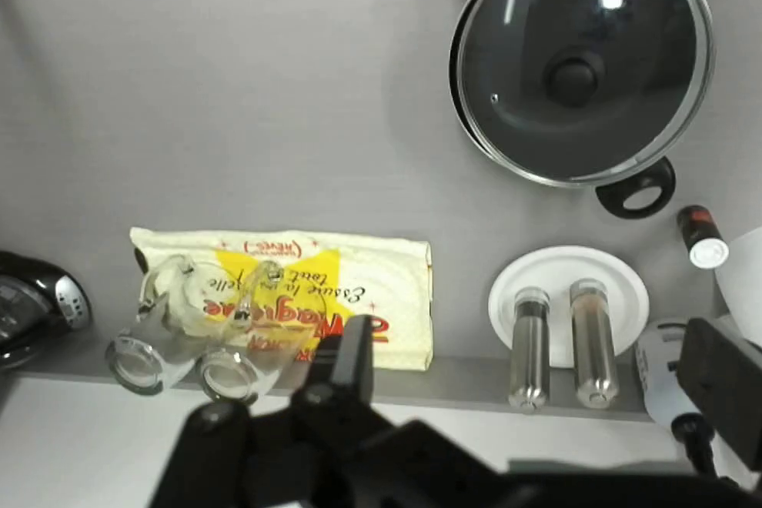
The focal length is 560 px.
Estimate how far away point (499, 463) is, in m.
0.865
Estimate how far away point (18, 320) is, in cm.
102.2
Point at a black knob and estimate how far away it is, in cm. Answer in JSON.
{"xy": [573, 78], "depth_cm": 53.3}
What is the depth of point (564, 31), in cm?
55.3
